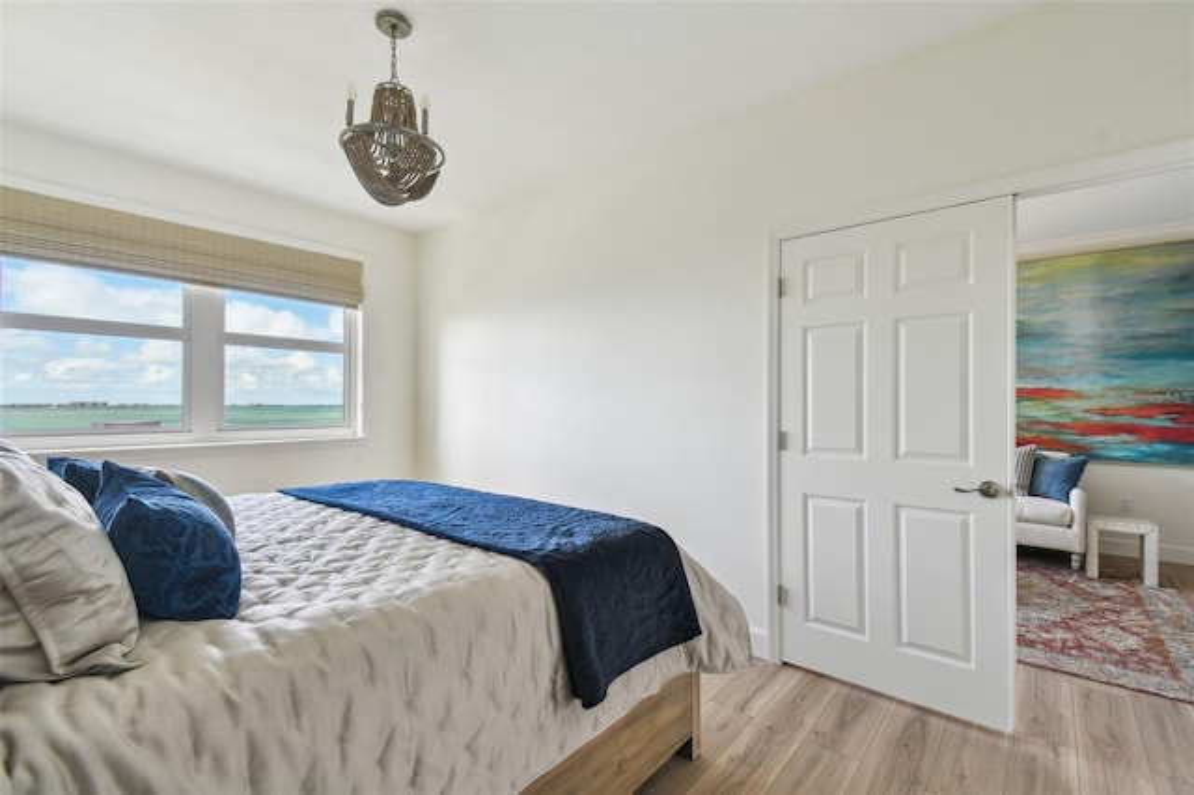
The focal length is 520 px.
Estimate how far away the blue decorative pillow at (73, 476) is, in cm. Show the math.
Opposite edges: (46, 457), (95, 497)
Real size ≈ 16.5 cm
Apparent size = √((95 - 46)² + (497 - 457)²) = 63 px
Depth = focal length × real size / apparent size = 520 × 16.5 / 63 = 136.2 cm
